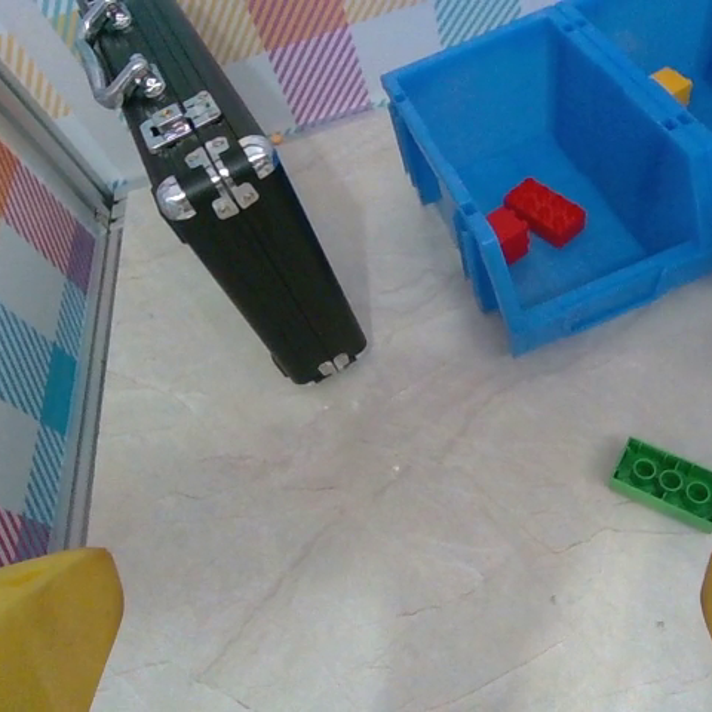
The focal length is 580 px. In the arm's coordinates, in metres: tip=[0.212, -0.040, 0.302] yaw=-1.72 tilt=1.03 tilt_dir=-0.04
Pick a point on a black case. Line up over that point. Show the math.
Black case: pixel (217, 171)
Spot straight below the gripper: (504, 685)
Error right in the image ~ -0.106 m
Error up in the image ~ 0.211 m
Image right, in the arm's axes = (cos(yaw), sin(yaw)) = (cos(-1.72), sin(-1.72)) = (-0.149, -0.989)
Image up, in the arm's axes = (-sin(yaw), cos(yaw)) = (0.989, -0.149)
Move = error right * image right + error up * image up = -0.106 * (-0.149, -0.989) + 0.211 * (0.989, -0.149) = (0.224, 0.073) m
Goal = tip + move = (0.212, -0.040) + (0.224, 0.073) = (0.436, 0.033) m
Length of the move = sqrt(0.224**2 + 0.073**2) = 0.236 m
Already lined up (within 0.02 m)? 0.236 >= 0.02, so no
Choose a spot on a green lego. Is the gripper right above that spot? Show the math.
Green lego: pixel (689, 493)
Spot straight below the gripper: (504, 685)
Error right in the image ~ 0.121 m
Error up in the image ~ 0.097 m
Image right, in the arm's axes = (cos(yaw), sin(yaw)) = (cos(-1.72), sin(-1.72)) = (-0.149, -0.989)
Image up, in the arm's axes = (-sin(yaw), cos(yaw)) = (0.989, -0.149)
Move = error right * image right + error up * image up = 0.121 * (-0.149, -0.989) + 0.097 * (0.989, -0.149) = (0.078, -0.134) m
Goal = tip + move = (0.212, -0.040) + (0.078, -0.134) = (0.290, -0.174) m
Length of the move = sqrt(0.078**2 + (-0.134)**2) = 0.155 m
Lined up (within 0.02 m)? 0.155 >= 0.02, so no
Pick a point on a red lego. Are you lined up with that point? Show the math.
Red lego: pixel (551, 214)
Spot straight below the gripper: (504, 685)
Error right in the image ~ 0.073 m
Error up in the image ~ 0.333 m
Image right, in the arm's axes = (cos(yaw), sin(yaw)) = (cos(-1.72), sin(-1.72)) = (-0.149, -0.989)
Image up, in the arm's axes = (-sin(yaw), cos(yaw)) = (0.989, -0.149)
Move = error right * image right + error up * image up = 0.073 * (-0.149, -0.989) + 0.333 * (0.989, -0.149) = (0.318, -0.122) m
Goal = tip + move = (0.212, -0.040) + (0.318, -0.122) = (0.530, -0.162) m
Length of the move = sqrt(0.318**2 + (-0.122)**2) = 0.341 m
Lined up (within 0.02 m)? 0.341 >= 0.02, so no
